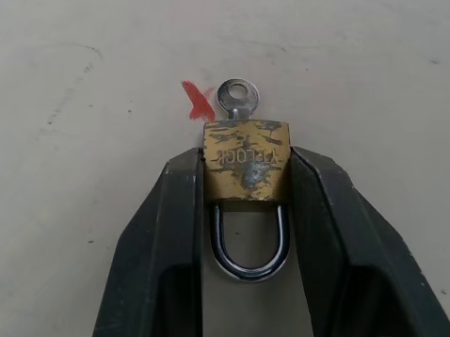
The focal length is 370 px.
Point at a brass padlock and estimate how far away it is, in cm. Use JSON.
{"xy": [246, 161], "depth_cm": 9.1}
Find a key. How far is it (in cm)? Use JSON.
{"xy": [237, 96], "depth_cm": 11.6}
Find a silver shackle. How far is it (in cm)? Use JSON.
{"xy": [251, 249], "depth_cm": 9.4}
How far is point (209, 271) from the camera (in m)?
0.095
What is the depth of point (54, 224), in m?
0.100
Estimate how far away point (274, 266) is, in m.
0.092
